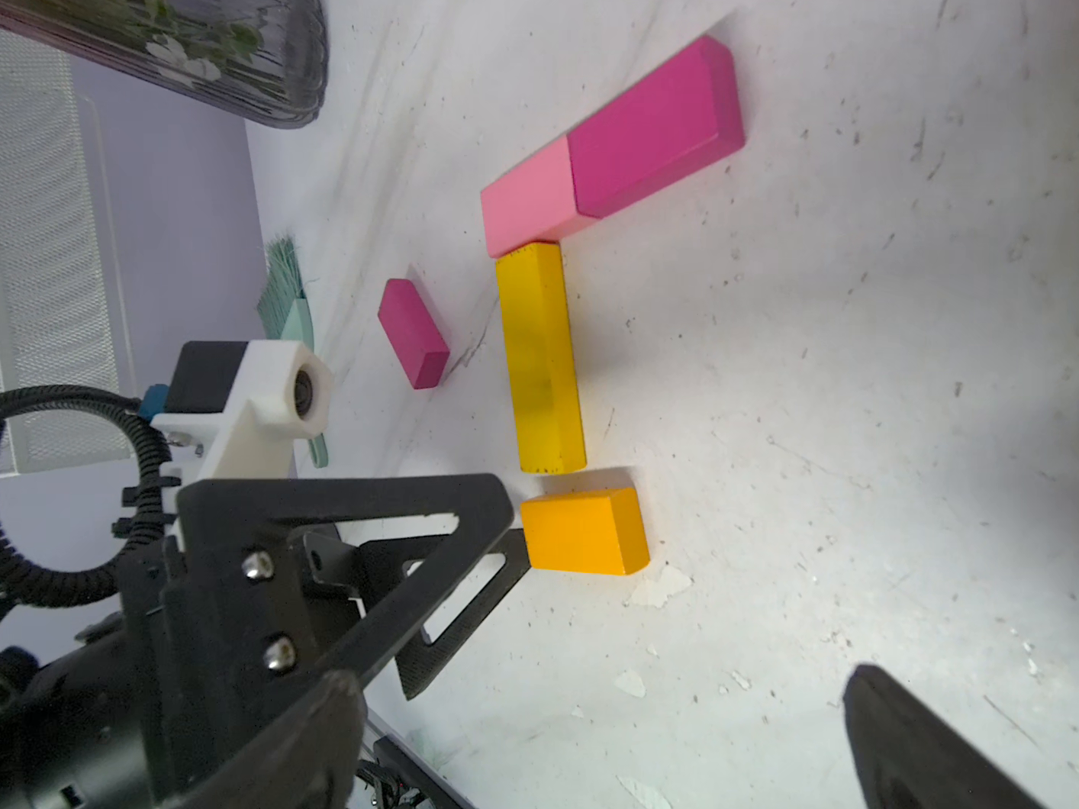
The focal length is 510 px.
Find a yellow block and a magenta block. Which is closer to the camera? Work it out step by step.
Yellow block: pixel (528, 272), depth: about 21.4 cm
Magenta block: pixel (421, 349), depth: about 28.9 cm
Depths: 21.4 < 28.9
Answer: yellow block
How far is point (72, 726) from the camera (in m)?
0.145
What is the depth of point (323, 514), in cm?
13.7
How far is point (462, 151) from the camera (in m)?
0.264
